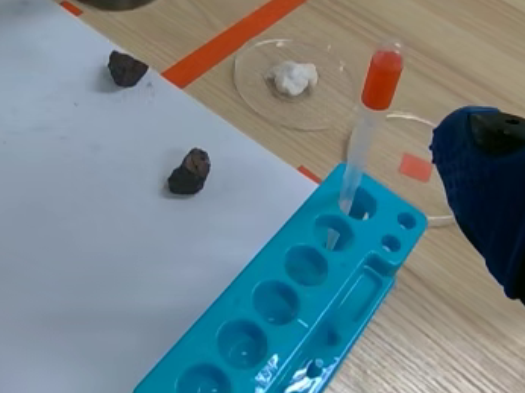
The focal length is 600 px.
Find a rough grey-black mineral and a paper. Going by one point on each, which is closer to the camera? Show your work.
Rough grey-black mineral: pixel (188, 176), depth ≈ 33.9 cm
Paper: pixel (78, 270), depth ≈ 30.6 cm
Comparison: 30.6 < 33.9
Closer: paper
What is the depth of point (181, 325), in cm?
29.7
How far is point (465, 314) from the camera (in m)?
0.33
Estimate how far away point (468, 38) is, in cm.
51.7
